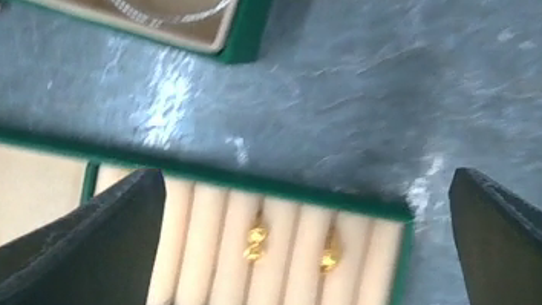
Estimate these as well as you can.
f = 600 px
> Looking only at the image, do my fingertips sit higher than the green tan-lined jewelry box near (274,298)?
Yes.
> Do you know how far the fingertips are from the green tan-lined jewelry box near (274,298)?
Estimated at 14.1 centimetres.
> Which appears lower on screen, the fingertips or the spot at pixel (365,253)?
The spot at pixel (365,253) is lower in the image.
